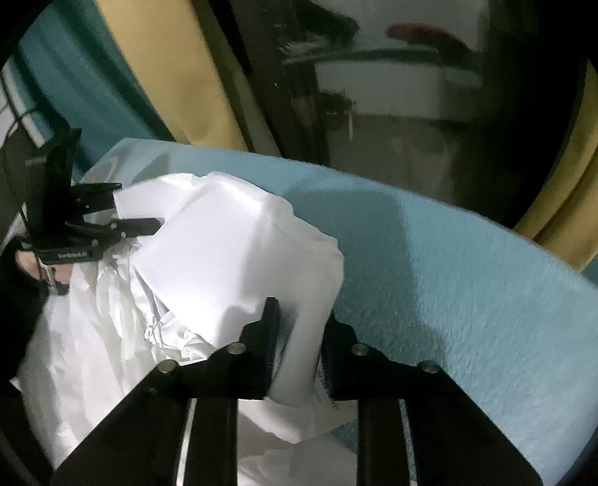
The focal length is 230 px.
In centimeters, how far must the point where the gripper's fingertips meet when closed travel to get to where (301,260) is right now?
3.0

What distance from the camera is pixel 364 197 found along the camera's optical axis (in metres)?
0.166

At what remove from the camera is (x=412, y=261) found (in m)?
0.129

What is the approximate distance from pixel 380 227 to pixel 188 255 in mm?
137

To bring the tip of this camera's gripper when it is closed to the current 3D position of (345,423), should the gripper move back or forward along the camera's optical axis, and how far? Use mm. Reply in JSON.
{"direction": "back", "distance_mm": 39}

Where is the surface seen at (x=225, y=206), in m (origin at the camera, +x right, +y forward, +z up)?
(-0.052, 0.166, 0.031)

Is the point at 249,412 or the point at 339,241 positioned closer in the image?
the point at 249,412

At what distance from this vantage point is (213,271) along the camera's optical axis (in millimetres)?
147

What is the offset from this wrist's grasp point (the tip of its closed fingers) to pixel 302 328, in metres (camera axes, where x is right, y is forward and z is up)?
(0.002, -0.030, 0.001)

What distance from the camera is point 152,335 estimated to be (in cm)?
13.9

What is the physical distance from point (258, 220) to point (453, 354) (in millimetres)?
149

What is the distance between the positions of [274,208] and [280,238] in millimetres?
24

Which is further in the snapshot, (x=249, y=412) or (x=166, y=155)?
(x=166, y=155)

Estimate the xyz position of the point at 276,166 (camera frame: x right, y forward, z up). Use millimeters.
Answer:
(-18, 213, 79)

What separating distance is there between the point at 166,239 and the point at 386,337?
0.169m

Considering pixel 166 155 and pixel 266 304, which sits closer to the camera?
pixel 266 304

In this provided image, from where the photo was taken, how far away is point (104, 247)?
0.150 meters

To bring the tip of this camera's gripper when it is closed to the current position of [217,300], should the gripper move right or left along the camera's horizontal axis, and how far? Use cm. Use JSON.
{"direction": "left", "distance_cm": 5.0}

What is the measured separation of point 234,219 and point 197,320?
0.075 metres

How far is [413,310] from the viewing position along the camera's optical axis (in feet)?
0.377

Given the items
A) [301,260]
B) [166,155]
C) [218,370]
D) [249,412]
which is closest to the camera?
[218,370]

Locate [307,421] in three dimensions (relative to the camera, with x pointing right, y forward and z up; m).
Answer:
(0.006, 0.090, -0.084)

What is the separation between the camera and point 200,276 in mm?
147

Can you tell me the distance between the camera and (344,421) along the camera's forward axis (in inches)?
3.54

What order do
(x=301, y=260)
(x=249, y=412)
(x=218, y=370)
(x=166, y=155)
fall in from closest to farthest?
1. (x=218, y=370)
2. (x=249, y=412)
3. (x=301, y=260)
4. (x=166, y=155)

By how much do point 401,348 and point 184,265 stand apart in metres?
0.151

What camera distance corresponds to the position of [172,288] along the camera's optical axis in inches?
5.76
